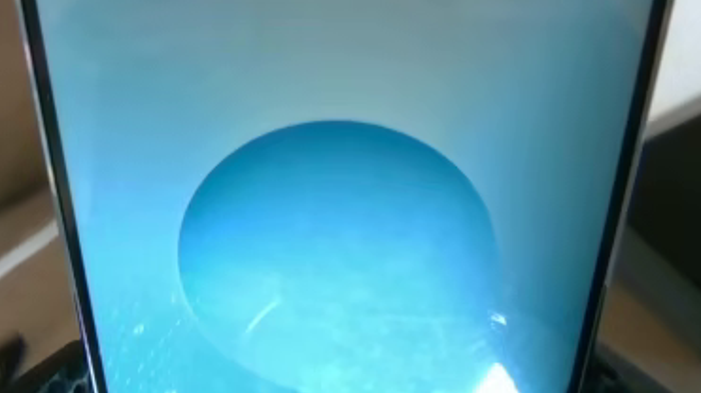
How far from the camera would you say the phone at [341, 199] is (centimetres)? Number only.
7.5
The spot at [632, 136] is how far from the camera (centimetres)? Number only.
7.2
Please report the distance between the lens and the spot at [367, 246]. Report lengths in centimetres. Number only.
7.8
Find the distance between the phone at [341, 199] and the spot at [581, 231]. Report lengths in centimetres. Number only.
3.0
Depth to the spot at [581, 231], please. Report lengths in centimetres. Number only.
7.7
